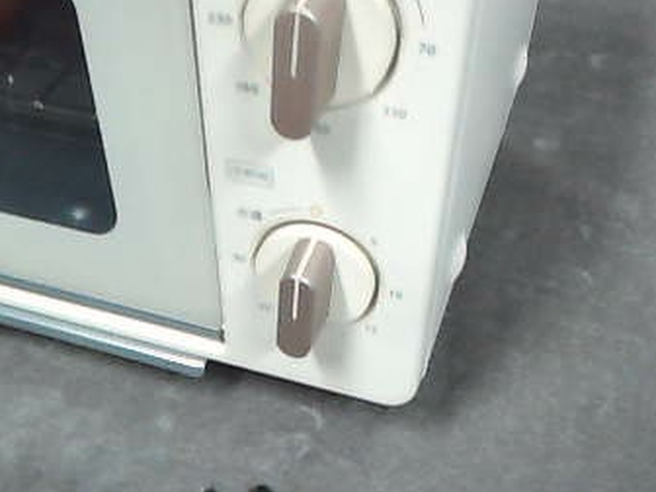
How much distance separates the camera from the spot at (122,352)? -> 304 millimetres
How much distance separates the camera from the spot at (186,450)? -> 296 millimetres
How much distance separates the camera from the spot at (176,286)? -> 279 millimetres
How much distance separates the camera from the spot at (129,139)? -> 243 millimetres
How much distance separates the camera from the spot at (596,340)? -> 340 millimetres
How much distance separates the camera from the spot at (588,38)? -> 509 millimetres
